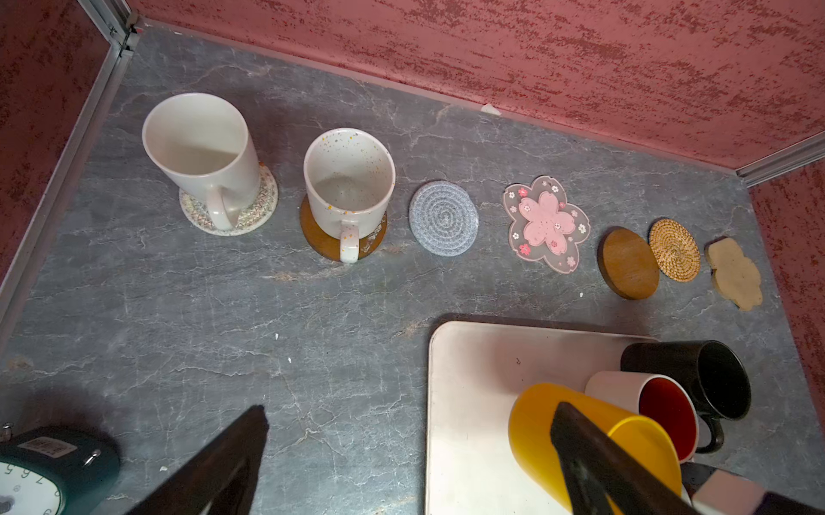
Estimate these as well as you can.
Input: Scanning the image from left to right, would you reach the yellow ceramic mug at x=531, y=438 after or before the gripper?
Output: after
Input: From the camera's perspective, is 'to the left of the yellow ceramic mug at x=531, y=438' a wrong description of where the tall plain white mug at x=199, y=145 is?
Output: no
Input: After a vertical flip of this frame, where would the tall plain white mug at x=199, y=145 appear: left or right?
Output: left
